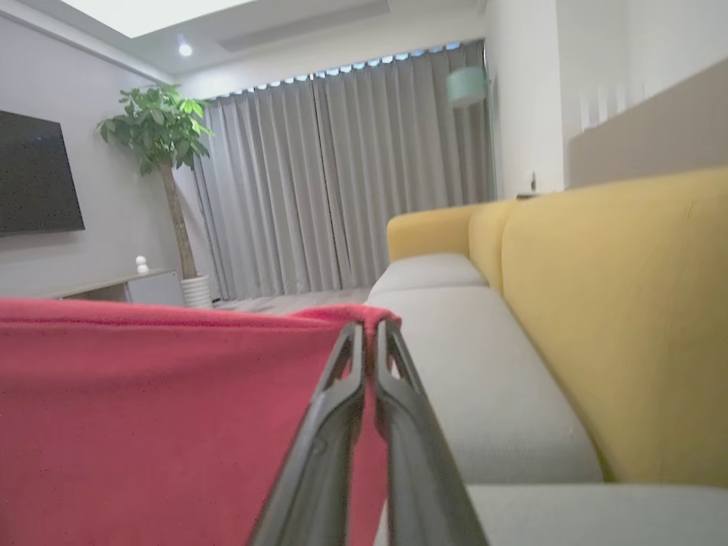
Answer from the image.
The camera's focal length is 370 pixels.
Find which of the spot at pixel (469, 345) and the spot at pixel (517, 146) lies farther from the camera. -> the spot at pixel (517, 146)
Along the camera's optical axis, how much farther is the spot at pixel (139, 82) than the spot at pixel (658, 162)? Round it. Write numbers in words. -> two hundred fifty centimetres
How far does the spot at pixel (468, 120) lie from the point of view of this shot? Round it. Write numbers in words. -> three hundred forty-seven centimetres
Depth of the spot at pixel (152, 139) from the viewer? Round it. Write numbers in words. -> three hundred seven centimetres
